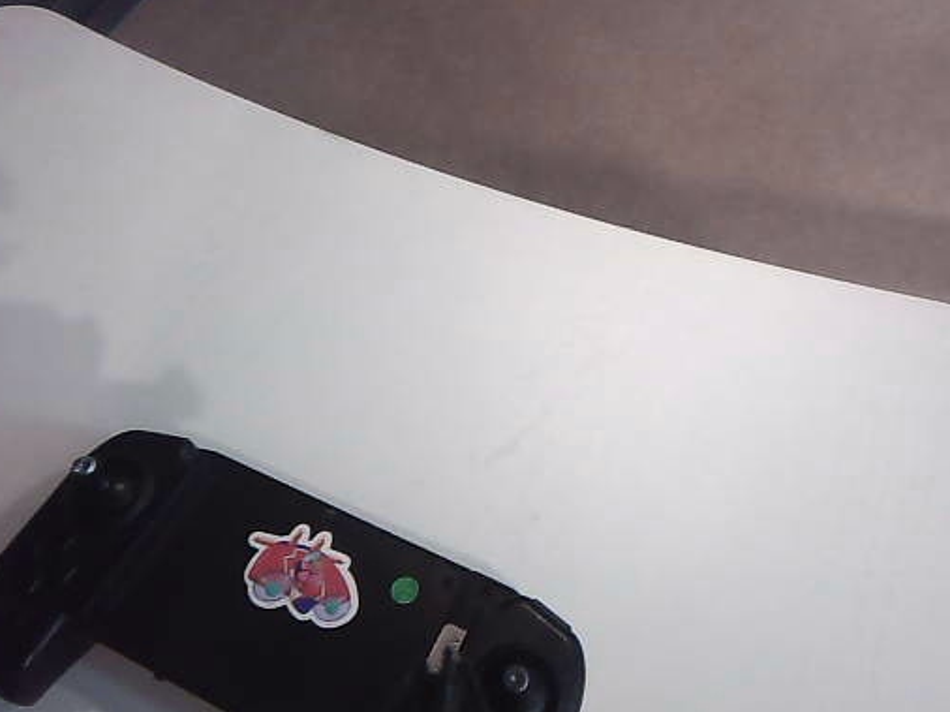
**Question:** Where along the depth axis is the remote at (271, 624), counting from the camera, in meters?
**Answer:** about 0.298 m

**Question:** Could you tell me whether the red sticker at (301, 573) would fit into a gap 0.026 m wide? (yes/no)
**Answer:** no

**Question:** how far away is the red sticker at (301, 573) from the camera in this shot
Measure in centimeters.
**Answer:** about 30.7 cm

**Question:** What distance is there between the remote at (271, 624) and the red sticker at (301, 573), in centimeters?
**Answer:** about 1.9 cm

